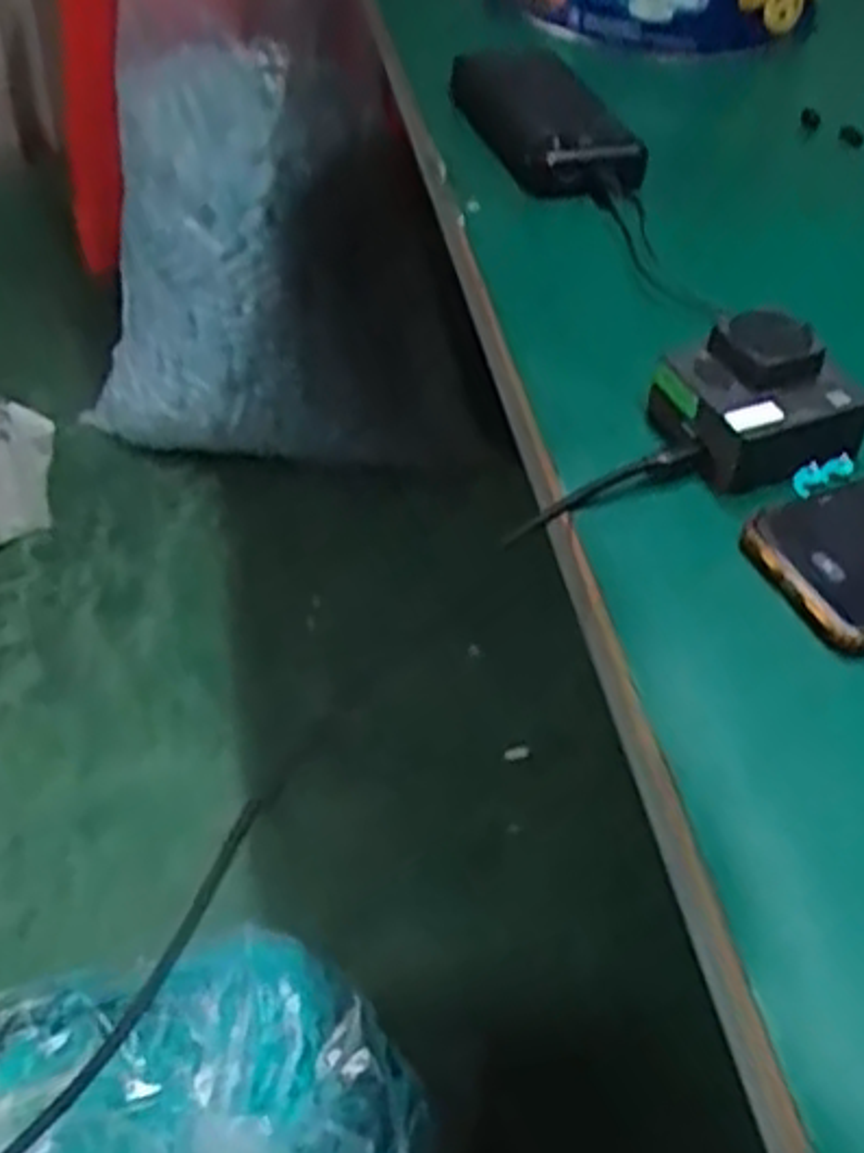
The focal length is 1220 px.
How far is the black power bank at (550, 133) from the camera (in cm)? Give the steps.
Edges: (484, 49), (626, 195)
Physical span ≈ 12.7 cm
Apparent span = √((626 - 484)² + (195 - 49)²) = 204 px
Distance from the camera = focal length × physical span / apparent span = 1220 × 12.7 / 204 = 76.0 cm
